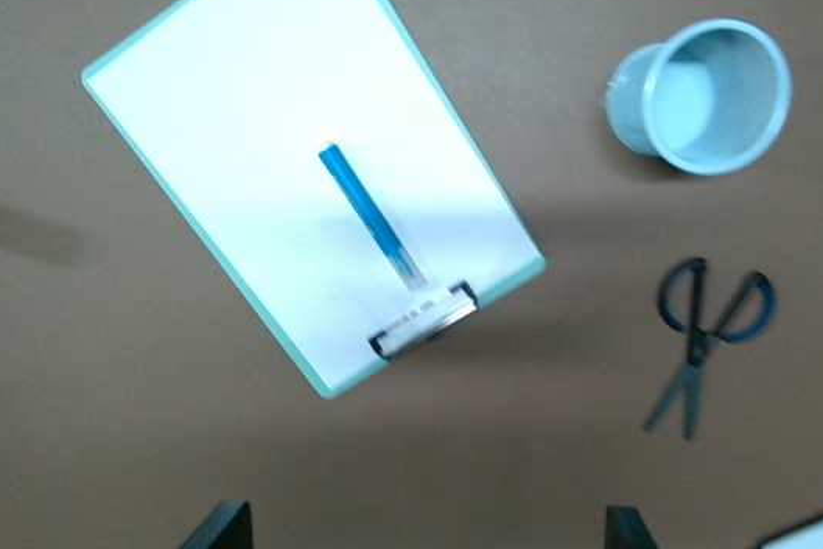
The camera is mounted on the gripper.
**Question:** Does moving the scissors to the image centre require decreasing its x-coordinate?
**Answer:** Yes

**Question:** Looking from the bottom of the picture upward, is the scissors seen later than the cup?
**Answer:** No

